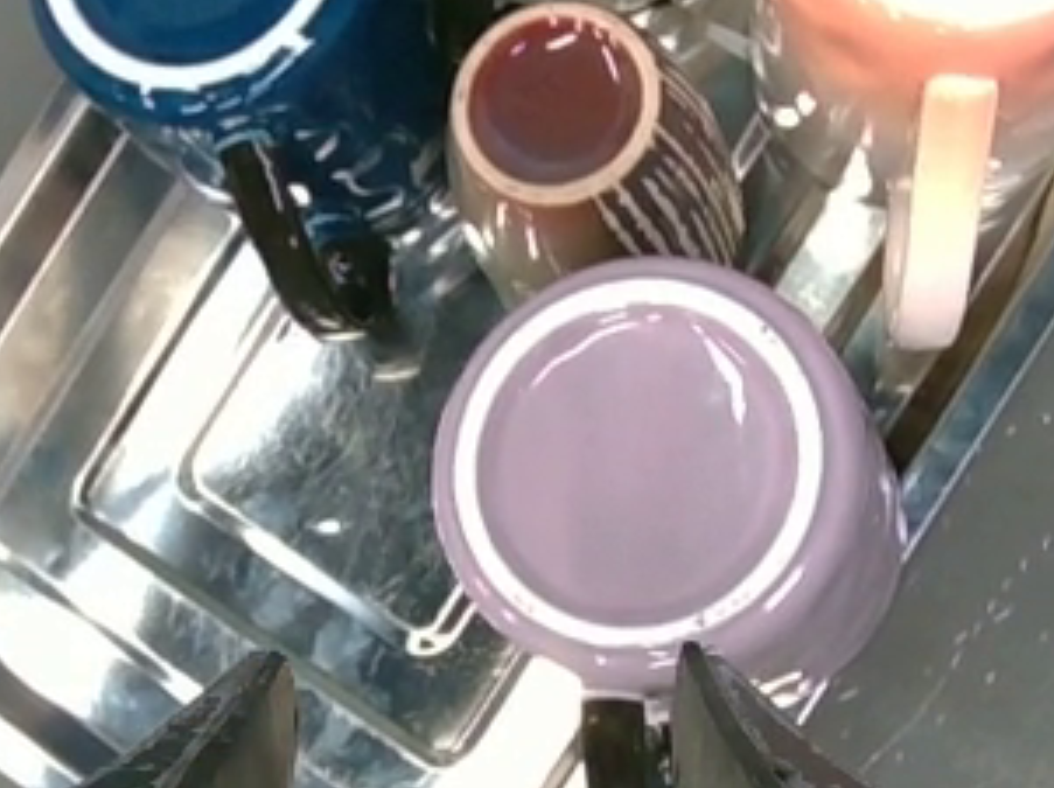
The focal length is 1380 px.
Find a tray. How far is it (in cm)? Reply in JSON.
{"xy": [103, 485], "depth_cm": 37.4}
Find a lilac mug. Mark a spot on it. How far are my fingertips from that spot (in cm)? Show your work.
Where the fingertips would meet: pixel (483, 685), depth: about 14.9 cm
Lilac mug: pixel (663, 471), depth: about 25.7 cm
Forward = object depth - fingertip depth = 25.7 - 14.9 = 10.8 cm
Right of the fingertips: about 3.1 cm
Down from the fingertips: about -2.5 cm
Distance = sqrt(forward^2 + right^2 + down^2) = sqrt(10.8^2 + 3.1^2 + (-2.5)^2) = 11.5 cm
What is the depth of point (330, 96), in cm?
29.6
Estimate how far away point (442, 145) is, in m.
0.343
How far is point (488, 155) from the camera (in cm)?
27.0
